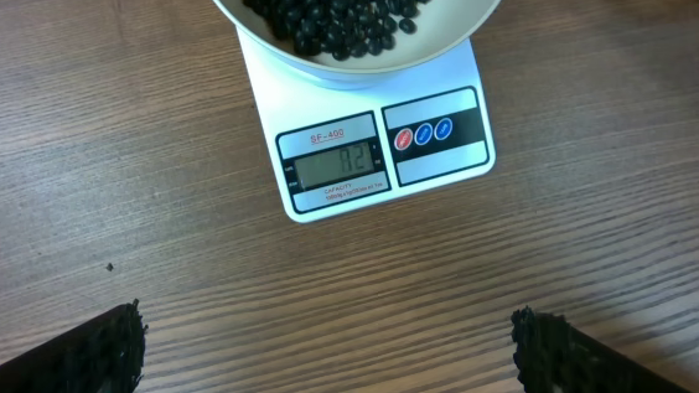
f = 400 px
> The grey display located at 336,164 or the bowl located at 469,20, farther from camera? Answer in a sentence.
The grey display lies farther out.
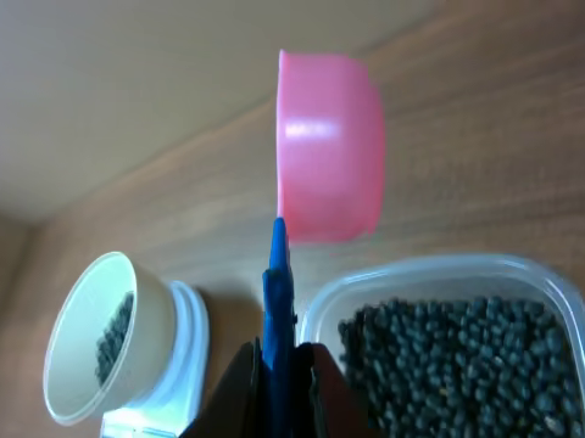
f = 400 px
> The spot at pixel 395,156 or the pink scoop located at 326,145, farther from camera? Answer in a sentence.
The spot at pixel 395,156 lies farther out.
